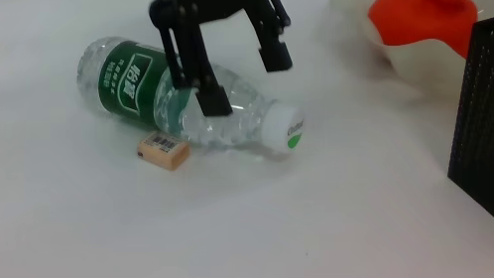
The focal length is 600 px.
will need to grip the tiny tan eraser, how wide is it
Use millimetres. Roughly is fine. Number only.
23
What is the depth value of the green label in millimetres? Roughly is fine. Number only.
438
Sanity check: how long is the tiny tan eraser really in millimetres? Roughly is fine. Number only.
34
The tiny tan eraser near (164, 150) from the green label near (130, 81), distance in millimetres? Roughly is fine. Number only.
56
